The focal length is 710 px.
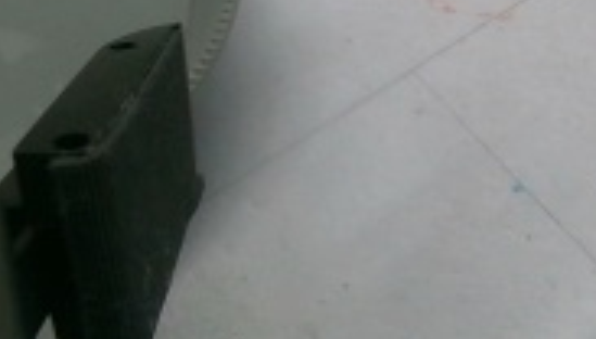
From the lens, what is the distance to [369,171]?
0.568 feet

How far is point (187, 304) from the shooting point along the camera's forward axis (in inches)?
6.37

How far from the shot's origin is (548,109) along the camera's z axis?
0.579ft

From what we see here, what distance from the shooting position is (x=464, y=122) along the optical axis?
177 mm

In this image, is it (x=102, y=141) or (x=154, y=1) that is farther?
(x=154, y=1)

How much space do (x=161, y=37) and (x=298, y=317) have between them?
76mm

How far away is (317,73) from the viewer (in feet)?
0.617

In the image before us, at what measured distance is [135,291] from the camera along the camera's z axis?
87 millimetres

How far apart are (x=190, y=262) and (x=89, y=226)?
8.6cm

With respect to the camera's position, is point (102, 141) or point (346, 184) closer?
point (102, 141)

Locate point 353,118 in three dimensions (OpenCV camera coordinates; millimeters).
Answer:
(15, -13, 181)

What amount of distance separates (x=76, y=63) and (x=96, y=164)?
12.6 cm

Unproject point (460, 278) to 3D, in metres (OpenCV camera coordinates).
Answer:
(0.037, 0.025, 0.158)

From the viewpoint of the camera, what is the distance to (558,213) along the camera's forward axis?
6.42 inches

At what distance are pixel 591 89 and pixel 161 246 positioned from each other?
0.422 feet

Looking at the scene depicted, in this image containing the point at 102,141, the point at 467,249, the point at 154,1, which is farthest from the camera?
the point at 154,1

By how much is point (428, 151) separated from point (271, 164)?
0.128 feet

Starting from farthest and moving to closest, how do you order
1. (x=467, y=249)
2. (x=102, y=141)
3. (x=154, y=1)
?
(x=154, y=1), (x=467, y=249), (x=102, y=141)

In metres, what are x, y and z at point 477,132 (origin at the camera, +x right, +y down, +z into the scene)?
(0.045, -0.009, 0.175)

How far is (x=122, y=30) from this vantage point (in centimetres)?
19.9

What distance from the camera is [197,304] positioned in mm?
162
